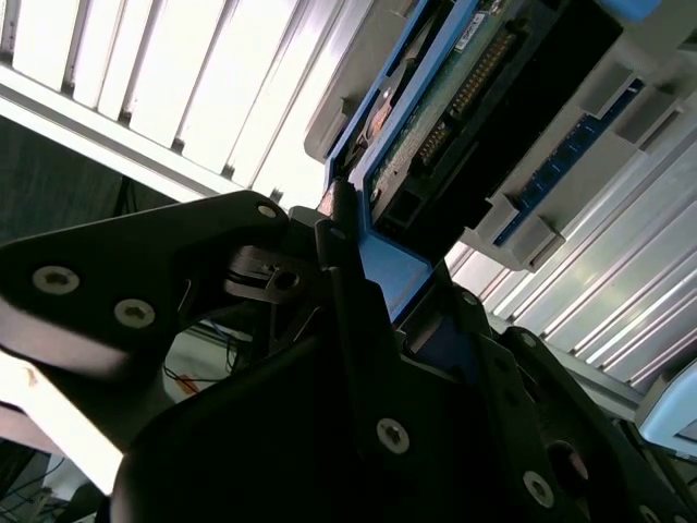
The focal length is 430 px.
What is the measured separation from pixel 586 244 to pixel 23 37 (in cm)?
43.3

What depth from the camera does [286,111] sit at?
300 mm

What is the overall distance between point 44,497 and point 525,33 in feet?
7.904

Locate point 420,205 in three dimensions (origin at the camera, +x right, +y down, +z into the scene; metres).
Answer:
(0.021, -0.015, 0.123)

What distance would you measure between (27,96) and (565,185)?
0.388m

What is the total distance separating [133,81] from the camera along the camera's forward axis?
0.291 m

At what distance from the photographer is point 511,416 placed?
8.0 cm

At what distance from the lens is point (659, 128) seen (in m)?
0.275

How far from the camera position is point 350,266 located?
0.332 feet

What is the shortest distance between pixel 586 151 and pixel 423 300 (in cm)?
24.0

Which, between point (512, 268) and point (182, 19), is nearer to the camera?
point (182, 19)

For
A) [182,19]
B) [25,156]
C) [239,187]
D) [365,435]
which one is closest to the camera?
[365,435]

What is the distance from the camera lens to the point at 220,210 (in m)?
0.100

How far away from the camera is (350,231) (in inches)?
4.77

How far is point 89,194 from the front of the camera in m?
1.222

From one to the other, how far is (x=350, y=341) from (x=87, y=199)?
1.387 meters

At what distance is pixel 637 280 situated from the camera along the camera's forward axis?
0.368 meters

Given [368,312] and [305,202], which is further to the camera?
[305,202]

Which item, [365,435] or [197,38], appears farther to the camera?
[197,38]

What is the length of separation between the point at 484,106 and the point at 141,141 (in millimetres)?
279

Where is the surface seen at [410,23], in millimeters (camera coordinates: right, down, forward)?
(32, -119, 216)

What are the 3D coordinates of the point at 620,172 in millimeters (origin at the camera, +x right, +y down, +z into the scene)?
(203, -64, 317)

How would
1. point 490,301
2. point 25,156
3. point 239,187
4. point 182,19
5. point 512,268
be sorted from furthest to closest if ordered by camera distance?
point 25,156
point 490,301
point 512,268
point 239,187
point 182,19
